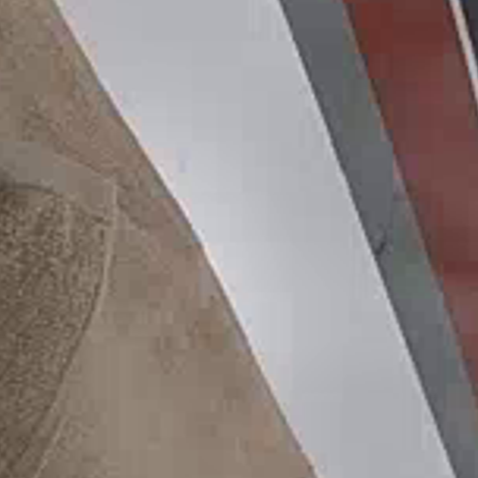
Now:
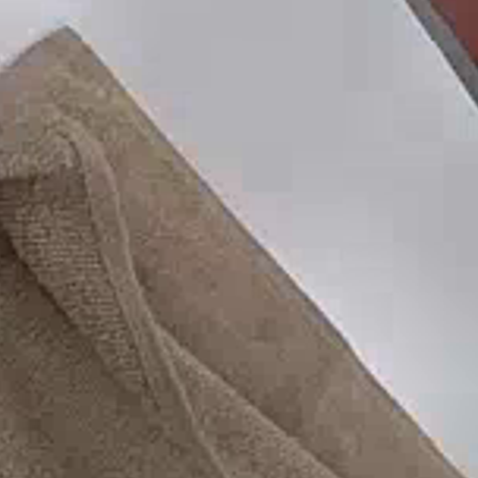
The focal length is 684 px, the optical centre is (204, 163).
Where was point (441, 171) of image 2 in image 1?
[206, 50]
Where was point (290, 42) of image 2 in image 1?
out of view
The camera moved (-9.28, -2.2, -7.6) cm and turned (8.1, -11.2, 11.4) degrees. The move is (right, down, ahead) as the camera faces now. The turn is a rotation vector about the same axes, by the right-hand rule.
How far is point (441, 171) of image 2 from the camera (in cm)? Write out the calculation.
In image 1: (206, 50)
Lens distortion: small
Without the rotation = (206, 50) rotated by (-8.1, 11.2, -11.4) degrees = (327, 135)
Disparity in x = 327 - 441 = -114 px
Pixels from centre = 327 - 204 = 123 px
Depth = (focal length × move right - pixels from centre × move ahead) / disparity = (684 × (-9.28) - 123 × (-7.6)) / (-114) = (-6347.52 - (-934.8)) / (-114) = -5412.72 / (-114) = 47.5 cm
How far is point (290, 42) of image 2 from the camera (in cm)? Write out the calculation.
In image 1: out of view, so can't triangulate
Estimated depth ≈ 40.9 cm
